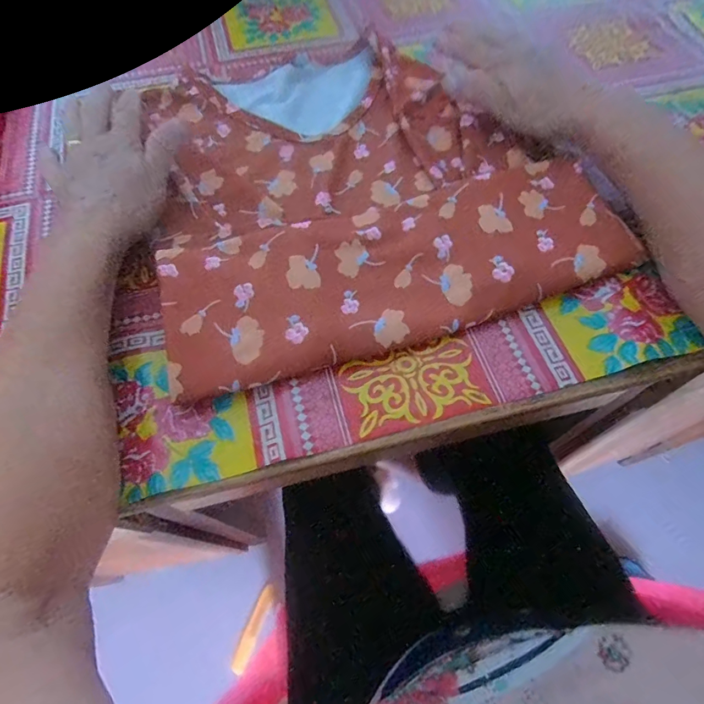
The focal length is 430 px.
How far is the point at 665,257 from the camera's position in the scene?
292 mm

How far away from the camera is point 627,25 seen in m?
0.47

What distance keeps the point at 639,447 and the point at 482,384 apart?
71.8 cm

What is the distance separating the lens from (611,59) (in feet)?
1.44

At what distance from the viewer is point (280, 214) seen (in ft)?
1.08

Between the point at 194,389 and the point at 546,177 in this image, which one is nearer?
the point at 194,389

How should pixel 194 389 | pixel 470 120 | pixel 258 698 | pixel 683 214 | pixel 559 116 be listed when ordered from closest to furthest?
pixel 194 389
pixel 683 214
pixel 559 116
pixel 470 120
pixel 258 698

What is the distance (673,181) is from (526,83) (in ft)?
0.42

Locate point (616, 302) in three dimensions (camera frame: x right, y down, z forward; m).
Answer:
(0.177, -0.033, 0.290)

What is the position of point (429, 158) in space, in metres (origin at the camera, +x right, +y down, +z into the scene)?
(0.065, -0.162, 0.360)

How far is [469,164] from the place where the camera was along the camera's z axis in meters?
0.35

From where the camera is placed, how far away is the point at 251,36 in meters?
0.47

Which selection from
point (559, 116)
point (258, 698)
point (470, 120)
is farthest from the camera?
point (258, 698)

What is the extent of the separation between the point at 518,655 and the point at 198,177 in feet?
1.38

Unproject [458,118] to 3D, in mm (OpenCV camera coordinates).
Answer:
(92, -202, 374)

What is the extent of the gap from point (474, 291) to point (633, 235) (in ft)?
0.42

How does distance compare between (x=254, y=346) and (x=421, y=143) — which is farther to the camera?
(x=421, y=143)

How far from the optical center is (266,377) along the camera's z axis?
262 mm

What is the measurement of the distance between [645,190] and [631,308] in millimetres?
84

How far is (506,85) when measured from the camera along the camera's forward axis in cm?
33.0

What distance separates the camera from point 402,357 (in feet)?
0.92

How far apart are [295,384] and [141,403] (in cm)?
9.5

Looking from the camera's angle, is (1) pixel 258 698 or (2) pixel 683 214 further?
(1) pixel 258 698
